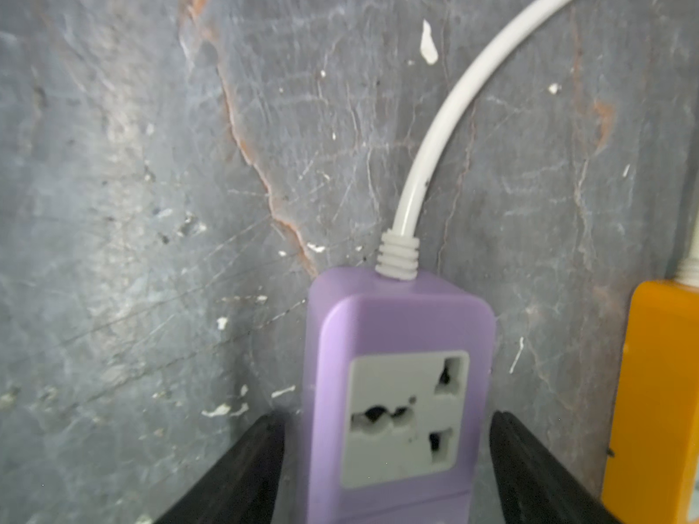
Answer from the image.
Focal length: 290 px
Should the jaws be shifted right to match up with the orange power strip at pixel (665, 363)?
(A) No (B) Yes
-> B
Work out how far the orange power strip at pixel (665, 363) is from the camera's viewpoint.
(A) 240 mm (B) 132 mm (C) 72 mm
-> B
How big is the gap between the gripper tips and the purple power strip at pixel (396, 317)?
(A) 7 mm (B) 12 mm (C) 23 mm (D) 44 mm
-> D
